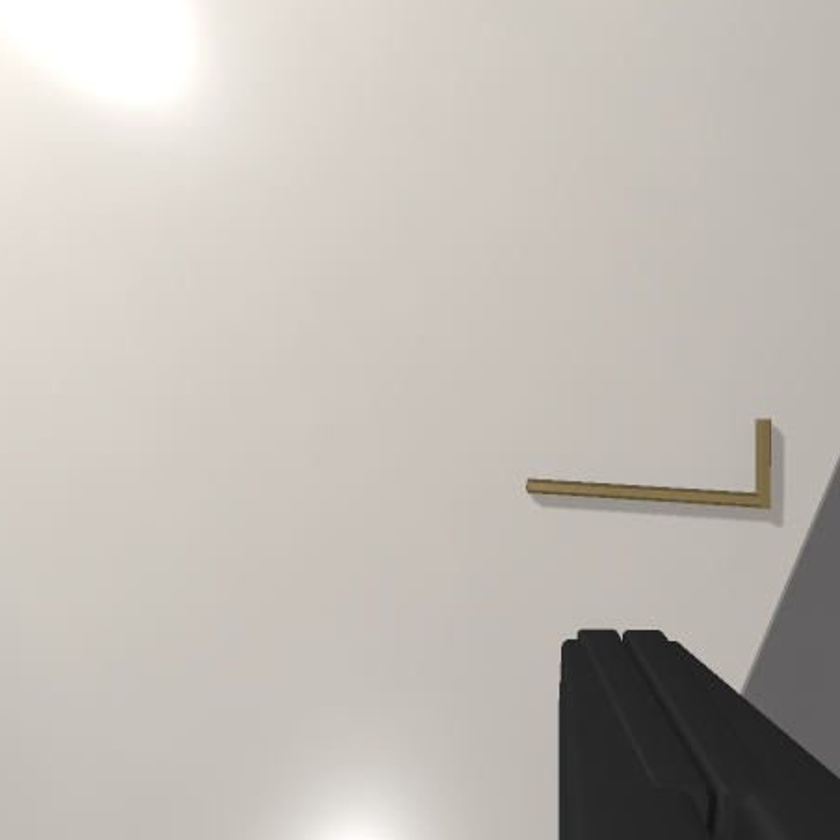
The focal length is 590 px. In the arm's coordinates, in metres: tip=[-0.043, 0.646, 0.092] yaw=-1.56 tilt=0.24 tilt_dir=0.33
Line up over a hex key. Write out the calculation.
Hex key: pixel (673, 493)
Where the gripper would land: (552, 572)
Error right in the image: about 0.033 m
Error up in the image: about 0.024 m
Image right, in the arm's axes = (cos(yaw), sin(yaw)) = (cos(-1.56), sin(-1.56)) = (0.011, -1.000)
Image up, in the arm's axes = (-sin(yaw), cos(yaw)) = (1.000, 0.011)
Move = error right * image right + error up * image up = 0.033 * (0.011, -1.000) + 0.024 * (1.000, 0.011) = (0.024, -0.033) m
Goal = tip + move = (-0.043, 0.646) + (0.024, -0.033) = (-0.019, 0.613) m
Length of the move = sqrt(0.024^2 + (-0.033)^2) = 0.041 m
Lined up to begin with (within 0.02 m)? 0.041 >= 0.02, so no
